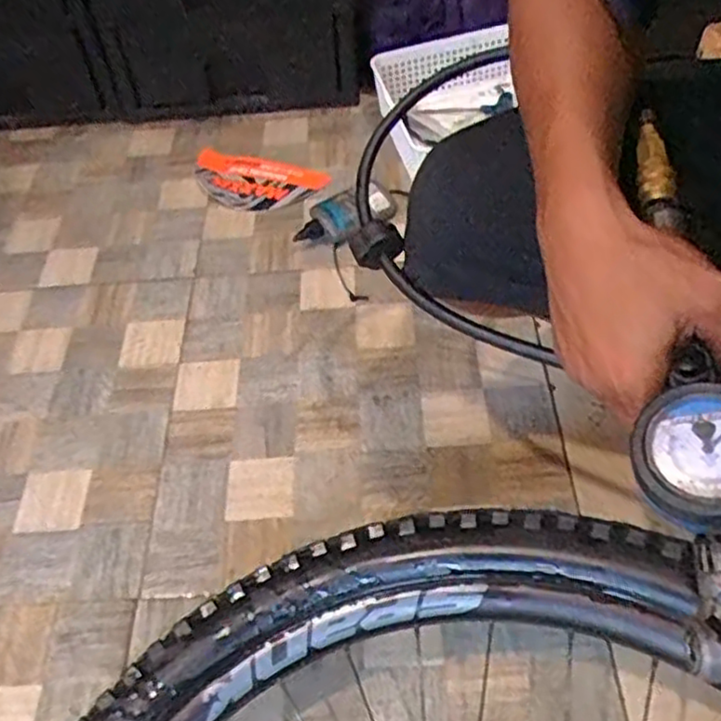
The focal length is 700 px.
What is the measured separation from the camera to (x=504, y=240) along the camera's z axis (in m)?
0.497

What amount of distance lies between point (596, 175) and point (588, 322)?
79 mm

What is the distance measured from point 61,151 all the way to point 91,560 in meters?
0.702

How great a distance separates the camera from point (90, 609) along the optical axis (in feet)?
2.032

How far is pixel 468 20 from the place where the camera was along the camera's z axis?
1016 millimetres

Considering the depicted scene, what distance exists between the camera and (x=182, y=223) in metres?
0.929

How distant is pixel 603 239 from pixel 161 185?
2.529 feet

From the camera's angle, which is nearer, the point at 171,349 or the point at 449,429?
the point at 449,429

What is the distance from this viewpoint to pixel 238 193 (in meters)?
0.969

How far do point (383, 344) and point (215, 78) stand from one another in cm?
67.2

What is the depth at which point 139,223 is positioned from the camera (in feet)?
3.118

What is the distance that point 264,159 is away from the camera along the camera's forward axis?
1.018 meters

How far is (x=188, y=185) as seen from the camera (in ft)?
3.232

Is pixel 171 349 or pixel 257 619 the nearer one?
pixel 257 619

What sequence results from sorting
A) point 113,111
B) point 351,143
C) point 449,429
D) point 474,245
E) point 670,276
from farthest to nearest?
point 113,111 > point 351,143 > point 449,429 > point 474,245 > point 670,276

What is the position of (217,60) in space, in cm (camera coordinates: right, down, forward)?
(-23.8, -50.0, 116.8)

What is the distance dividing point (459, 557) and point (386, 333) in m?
0.336

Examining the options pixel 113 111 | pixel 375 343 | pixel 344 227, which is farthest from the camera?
pixel 113 111

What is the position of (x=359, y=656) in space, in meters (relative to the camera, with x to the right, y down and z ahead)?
(-0.001, 0.243, 0.573)

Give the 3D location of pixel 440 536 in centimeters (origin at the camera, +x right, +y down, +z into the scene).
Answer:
(5.8, 12.8, 50.8)

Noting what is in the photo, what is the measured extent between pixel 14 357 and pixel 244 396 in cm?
28.0

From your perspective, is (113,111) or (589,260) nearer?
(589,260)

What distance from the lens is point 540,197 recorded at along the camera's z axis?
408mm
